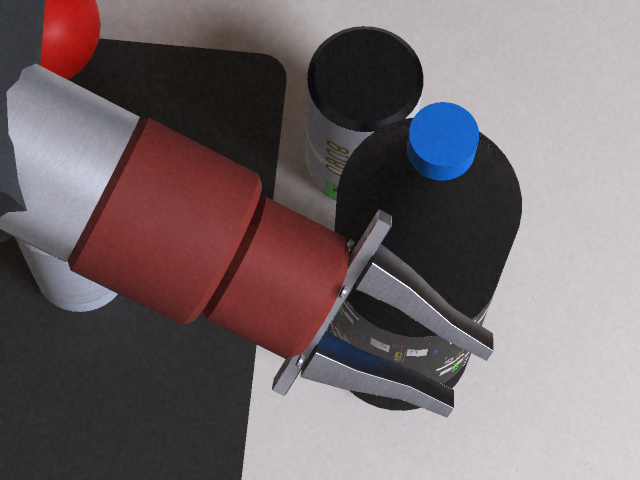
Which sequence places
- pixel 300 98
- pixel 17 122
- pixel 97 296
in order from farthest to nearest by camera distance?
1. pixel 300 98
2. pixel 97 296
3. pixel 17 122

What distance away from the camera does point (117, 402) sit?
3.133ft

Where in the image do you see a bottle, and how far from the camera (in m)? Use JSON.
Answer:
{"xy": [430, 231], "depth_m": 0.715}

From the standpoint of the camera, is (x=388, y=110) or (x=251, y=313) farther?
(x=388, y=110)

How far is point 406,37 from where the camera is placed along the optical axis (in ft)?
3.422

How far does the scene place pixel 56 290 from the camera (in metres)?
0.939

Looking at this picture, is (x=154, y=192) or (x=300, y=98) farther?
(x=300, y=98)

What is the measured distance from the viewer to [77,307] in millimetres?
966

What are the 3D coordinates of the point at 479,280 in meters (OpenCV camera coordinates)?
(0.075, 0.019, 0.747)

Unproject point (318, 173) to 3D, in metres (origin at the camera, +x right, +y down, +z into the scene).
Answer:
(-0.001, -0.041, 0.979)

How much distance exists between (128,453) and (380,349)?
18.9cm

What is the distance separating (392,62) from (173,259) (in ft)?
1.205

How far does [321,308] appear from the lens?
22.65 inches

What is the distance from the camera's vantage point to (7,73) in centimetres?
55.7

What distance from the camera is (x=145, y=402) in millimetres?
955

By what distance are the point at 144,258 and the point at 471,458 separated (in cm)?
43.2

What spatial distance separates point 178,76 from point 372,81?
18.1 centimetres

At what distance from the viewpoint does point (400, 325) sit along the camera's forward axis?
2.614 ft
